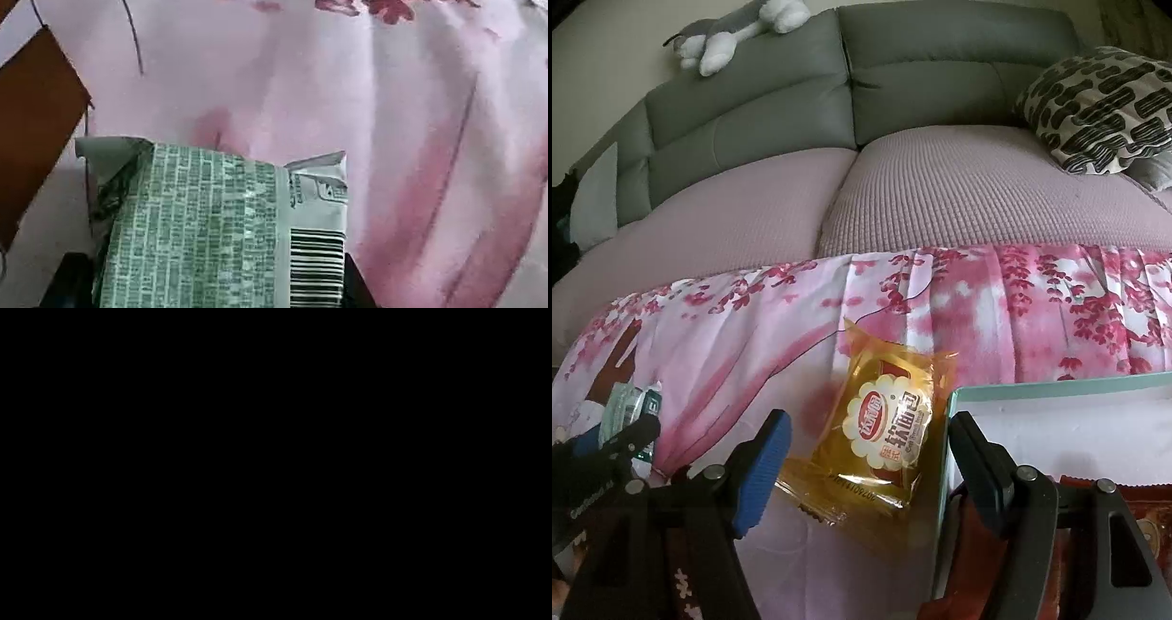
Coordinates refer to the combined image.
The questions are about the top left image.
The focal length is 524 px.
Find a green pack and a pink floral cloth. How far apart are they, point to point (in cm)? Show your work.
Green pack: pixel (219, 297), depth ≈ 9.6 cm
Pink floral cloth: pixel (419, 76), depth ≈ 18.1 cm
Offset across the image ≈ 9.3 cm
Depth offset = 18.1 - 9.6 = 8.5 cm
Total distance = √(offset across the image² + depth offset²) = √(9.3² + 8.5²) = 12.6 cm
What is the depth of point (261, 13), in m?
0.193
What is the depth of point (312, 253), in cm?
10.2
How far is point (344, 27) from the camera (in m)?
0.192
